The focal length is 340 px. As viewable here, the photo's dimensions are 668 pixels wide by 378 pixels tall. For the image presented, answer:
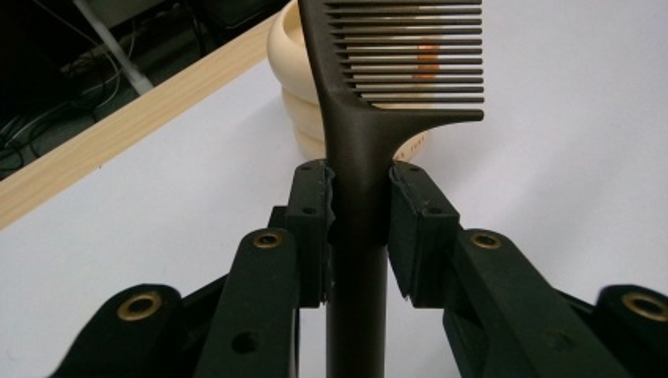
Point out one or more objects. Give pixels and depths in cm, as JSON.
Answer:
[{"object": "pot", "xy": [304, 101], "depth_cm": 19.9}, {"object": "comb", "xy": [363, 148], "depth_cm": 9.5}]

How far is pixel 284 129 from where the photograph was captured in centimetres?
28.6

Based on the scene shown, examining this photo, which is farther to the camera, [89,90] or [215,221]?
[89,90]

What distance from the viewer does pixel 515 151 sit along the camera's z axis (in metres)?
0.239

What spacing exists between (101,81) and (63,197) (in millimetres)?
1634

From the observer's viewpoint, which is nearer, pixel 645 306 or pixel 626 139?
pixel 645 306

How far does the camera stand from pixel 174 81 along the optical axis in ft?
1.286

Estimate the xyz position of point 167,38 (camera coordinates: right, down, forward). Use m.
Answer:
(-0.842, -0.763, 1.718)

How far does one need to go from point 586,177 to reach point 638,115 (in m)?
0.072

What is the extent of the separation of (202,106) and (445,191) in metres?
0.235

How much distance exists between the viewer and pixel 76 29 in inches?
54.59

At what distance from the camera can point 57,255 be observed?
9.64 inches

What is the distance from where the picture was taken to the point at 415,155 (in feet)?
0.807

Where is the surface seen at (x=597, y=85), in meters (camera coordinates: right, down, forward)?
(0.205, -0.080, 0.263)

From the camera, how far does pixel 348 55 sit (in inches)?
3.84

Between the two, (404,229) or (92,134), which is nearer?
(404,229)

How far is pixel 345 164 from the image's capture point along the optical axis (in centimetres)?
9.6

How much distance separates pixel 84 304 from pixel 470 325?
0.808ft
